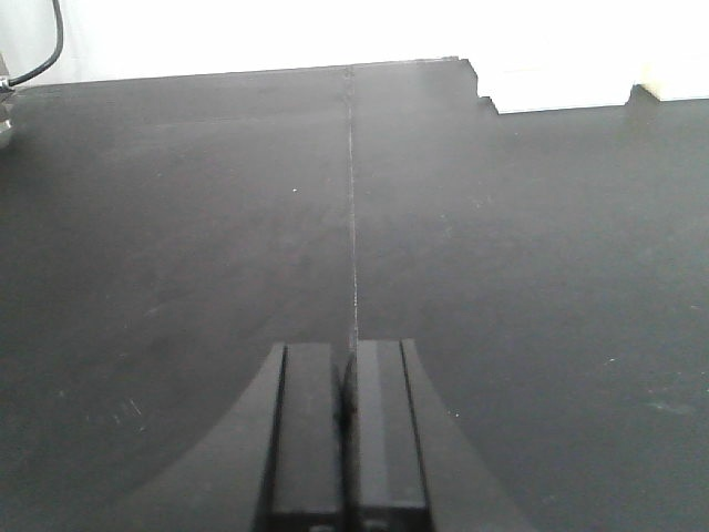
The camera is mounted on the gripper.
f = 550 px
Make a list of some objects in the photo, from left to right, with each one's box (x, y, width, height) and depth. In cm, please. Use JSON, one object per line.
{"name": "white box", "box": [475, 58, 164, 56], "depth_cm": 55.4}
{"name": "white box", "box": [641, 52, 68, 49], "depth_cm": 54.9}

